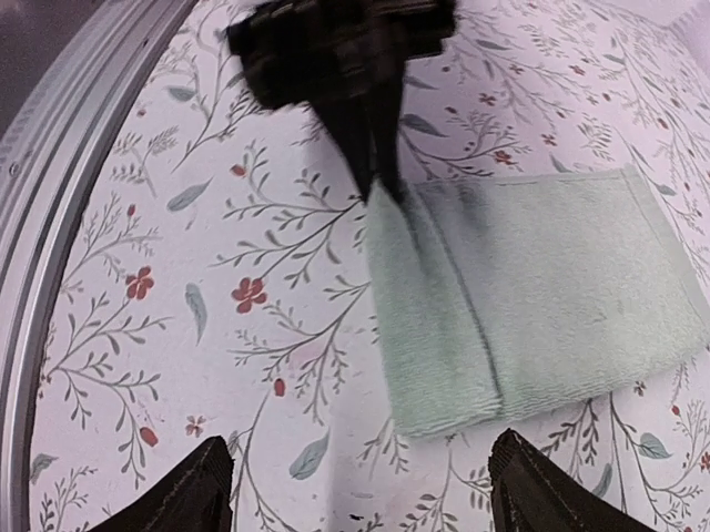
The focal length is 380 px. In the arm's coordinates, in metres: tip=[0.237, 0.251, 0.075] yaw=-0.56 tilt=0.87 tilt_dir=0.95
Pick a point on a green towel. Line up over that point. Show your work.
Green towel: at (534, 294)
Spot straight below the gripper: (351, 444)
Gap right in the image ≈ 0.092 m
Gap up in the image ≈ 0.065 m
Image right, in the arm's axes = (cos(yaw), sin(yaw)) = (cos(-0.56), sin(-0.56)) = (0.847, -0.531)
Image up, in the arm's axes = (-sin(yaw), cos(yaw)) = (0.531, 0.847)
Move = gap right × image right + gap up × image up = 0.092 × (0.847, -0.531) + 0.065 × (0.531, 0.847) = (0.112, 0.006) m
Goal = tip + move = (0.237, 0.251) + (0.112, 0.006) = (0.349, 0.257) m
Distance to move = √(0.112² + 0.006²) = 0.112 m
Lined up to begin with (within 0.02 m)? 0.112 ≥ 0.02, so no
